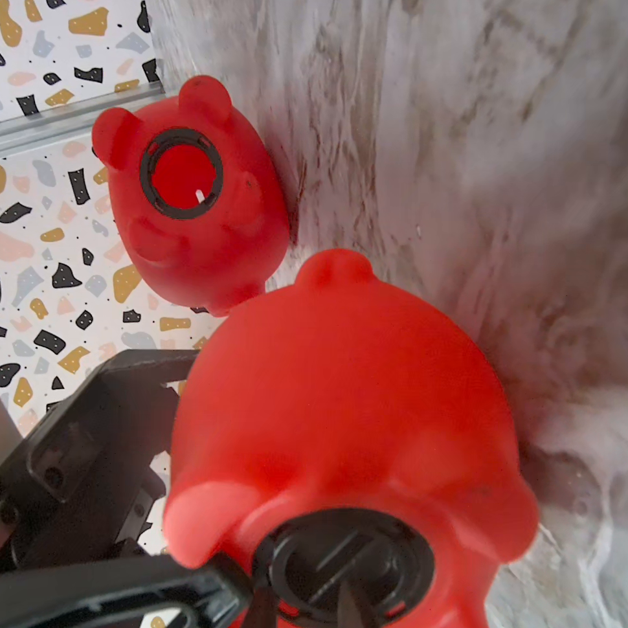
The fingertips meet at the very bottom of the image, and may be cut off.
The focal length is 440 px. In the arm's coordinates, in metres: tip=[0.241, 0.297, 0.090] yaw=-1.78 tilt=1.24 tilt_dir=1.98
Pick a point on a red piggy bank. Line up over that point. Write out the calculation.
Red piggy bank: pixel (193, 178)
Where the gripper would land: (346, 591)
Gap right in the image ≈ -0.206 m
Gap up in the image ≈ -0.051 m (measured in the arm's xy plane; from this camera angle, the point appears above the landing spot)
Image right, in the arm's axes = (cos(yaw), sin(yaw)) = (cos(-1.78), sin(-1.78)) = (-0.208, -0.978)
Image up, in the arm's axes = (-sin(yaw), cos(yaw)) = (0.978, -0.208)
Move = gap right × image right + gap up × image up = -0.206 × (-0.208, -0.978) + (-0.051) × (0.978, -0.208) = (-0.007, 0.212) m
Goal = tip + move = (0.241, 0.297) + (-0.007, 0.212) = (0.234, 0.509) m
Length of the move = √((-0.007)² + 0.212²) = 0.212 m
Lined up before moving (within 0.02 m)? 0.212 ≥ 0.02, so no
